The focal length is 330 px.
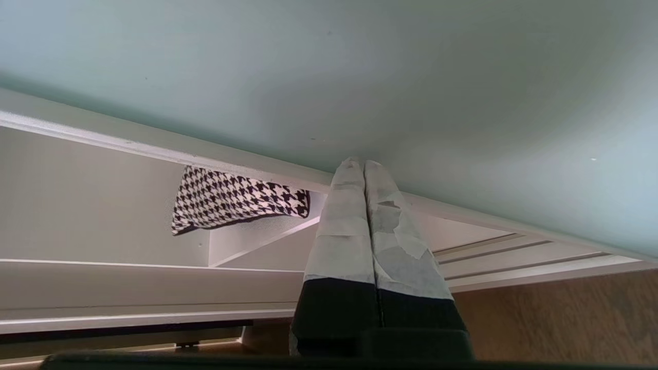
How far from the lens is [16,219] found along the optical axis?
0.618 metres

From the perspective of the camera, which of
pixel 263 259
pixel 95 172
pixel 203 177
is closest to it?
pixel 203 177

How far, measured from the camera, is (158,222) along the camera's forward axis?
30.44 inches

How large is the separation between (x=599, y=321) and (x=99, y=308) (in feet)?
3.220

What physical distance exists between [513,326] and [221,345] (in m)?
1.405

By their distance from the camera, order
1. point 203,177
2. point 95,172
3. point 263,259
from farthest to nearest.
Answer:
point 263,259
point 95,172
point 203,177

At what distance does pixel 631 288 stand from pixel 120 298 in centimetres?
99.7

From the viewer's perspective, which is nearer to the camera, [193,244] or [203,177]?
[203,177]

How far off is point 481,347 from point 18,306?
95.3 cm

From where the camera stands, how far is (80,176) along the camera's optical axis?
701 mm

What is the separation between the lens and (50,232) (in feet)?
2.109

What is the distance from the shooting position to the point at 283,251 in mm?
969

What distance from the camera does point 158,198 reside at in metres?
0.788

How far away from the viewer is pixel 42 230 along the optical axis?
2.088ft

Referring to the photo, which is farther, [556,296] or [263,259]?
[263,259]

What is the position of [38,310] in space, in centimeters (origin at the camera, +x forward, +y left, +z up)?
(61.5, 54.4, -23.1)

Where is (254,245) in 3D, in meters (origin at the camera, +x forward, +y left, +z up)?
(0.649, 0.151, -0.116)

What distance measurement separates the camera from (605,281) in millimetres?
630

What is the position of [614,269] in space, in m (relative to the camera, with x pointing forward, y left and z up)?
(0.573, -0.490, -0.143)

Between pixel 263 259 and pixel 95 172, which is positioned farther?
pixel 263 259

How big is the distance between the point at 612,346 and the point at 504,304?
0.638 ft

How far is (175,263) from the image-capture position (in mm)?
770

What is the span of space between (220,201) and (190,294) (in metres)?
0.355
